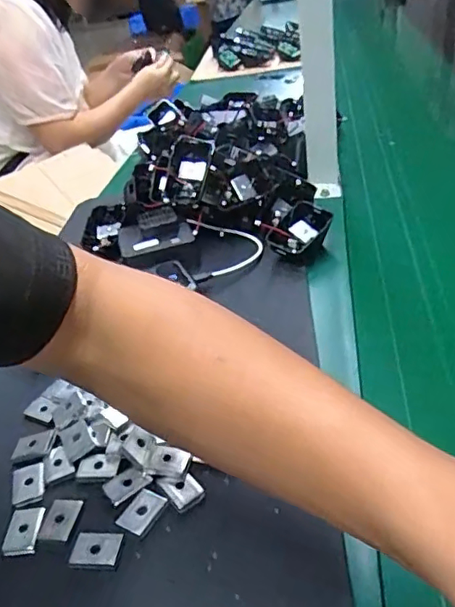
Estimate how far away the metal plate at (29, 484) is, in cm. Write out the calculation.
Edge pixels: (27, 465), (27, 504)
Actual span ≈ 2.6 cm
Apparent span = 504 - 465 = 39 px
Focal length ≈ 560 px
Distance = focal length × actual span / apparent span = 560 × 2.6 / 39 = 37.3 cm
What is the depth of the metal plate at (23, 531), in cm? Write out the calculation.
Edge pixels: (28, 508), (16, 556)
Actual span ≈ 3.0 cm
Apparent span = √((28 - 16)² + (556 - 508)²) = 49 px
Distance = focal length × actual span / apparent span = 560 × 3.0 / 49 = 34.3 cm
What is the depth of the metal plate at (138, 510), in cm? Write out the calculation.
Edge pixels: (156, 493), (127, 531)
Actual span ≈ 2.9 cm
Apparent span = √((156 - 127)² + (531 - 493)²) = 48 px
Distance = focal length × actual span / apparent span = 560 × 2.9 / 48 = 33.8 cm
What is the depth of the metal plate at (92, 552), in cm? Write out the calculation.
Edge pixels: (72, 549), (119, 551)
Actual span ≈ 2.7 cm
Apparent span = √((119 - 72)² + (551 - 549)²) = 47 px
Distance = focal length × actual span / apparent span = 560 × 2.7 / 47 = 32.2 cm
